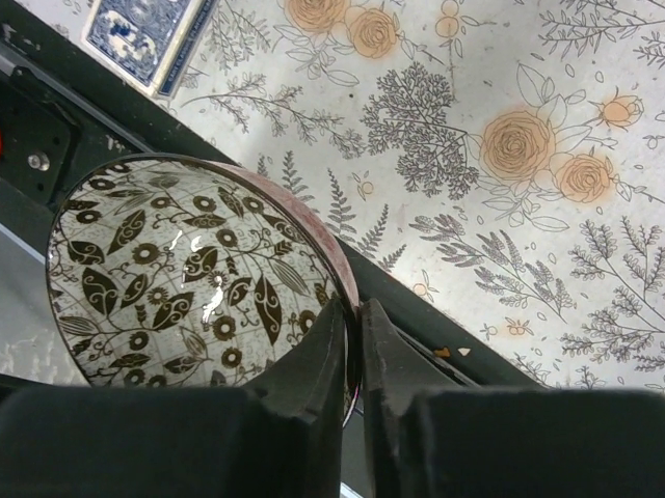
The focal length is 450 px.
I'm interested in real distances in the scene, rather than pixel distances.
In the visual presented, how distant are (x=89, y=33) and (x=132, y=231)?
20.0cm

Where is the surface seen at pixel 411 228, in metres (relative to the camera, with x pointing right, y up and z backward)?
(0.050, 0.013, -0.279)

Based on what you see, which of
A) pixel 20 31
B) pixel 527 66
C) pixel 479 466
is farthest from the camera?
pixel 20 31

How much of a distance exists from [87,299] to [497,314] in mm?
220

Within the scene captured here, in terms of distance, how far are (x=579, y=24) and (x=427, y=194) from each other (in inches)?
4.70

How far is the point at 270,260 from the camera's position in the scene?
0.608ft

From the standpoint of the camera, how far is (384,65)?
0.866ft

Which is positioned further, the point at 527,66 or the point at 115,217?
the point at 527,66

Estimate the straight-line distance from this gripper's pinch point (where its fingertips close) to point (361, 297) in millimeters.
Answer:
158

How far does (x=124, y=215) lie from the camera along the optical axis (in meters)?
0.167

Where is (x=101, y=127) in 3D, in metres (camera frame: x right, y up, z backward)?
(-0.168, 0.089, -0.335)

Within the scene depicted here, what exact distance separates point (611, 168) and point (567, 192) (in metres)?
0.025

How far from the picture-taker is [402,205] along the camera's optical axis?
278 mm

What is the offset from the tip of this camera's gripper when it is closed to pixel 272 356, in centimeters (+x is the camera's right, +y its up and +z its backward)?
(-3.3, -2.6, -4.4)

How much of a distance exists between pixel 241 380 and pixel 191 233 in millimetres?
65

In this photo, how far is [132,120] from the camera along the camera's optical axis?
0.330 meters

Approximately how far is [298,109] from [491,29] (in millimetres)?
121

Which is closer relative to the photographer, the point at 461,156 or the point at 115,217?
the point at 115,217

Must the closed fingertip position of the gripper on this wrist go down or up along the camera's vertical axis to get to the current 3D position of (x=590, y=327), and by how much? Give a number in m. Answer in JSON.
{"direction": "down", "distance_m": 0.027}

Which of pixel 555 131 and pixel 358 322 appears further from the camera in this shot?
pixel 555 131

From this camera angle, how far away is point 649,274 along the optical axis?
0.243 meters

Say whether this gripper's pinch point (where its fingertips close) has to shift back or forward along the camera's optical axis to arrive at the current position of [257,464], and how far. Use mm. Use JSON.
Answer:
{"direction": "back", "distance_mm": 115}

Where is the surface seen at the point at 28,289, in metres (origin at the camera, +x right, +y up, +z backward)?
(-0.254, -0.035, -0.387)

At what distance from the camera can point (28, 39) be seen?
344mm

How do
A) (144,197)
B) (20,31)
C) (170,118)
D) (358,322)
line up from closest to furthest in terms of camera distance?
1. (358,322)
2. (144,197)
3. (170,118)
4. (20,31)

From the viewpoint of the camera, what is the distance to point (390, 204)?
11.04 inches

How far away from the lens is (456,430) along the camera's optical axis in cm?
3.2
